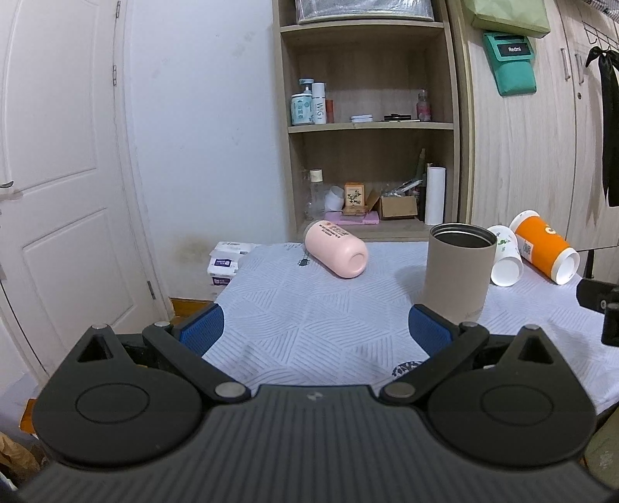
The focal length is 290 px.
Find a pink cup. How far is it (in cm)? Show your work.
Position in the image: (336, 250)
Edge pixels: (324, 266), (346, 231)
Apparent span = √((346 - 324)² + (266 - 231)²) = 41 px
Actual span ≈ 6.2 cm
Distance from the camera = focal length × actual span / apparent span = 290 × 6.2 / 41 = 43.9 cm
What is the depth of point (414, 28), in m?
0.609
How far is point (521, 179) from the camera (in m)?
0.627
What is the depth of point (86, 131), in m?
0.864
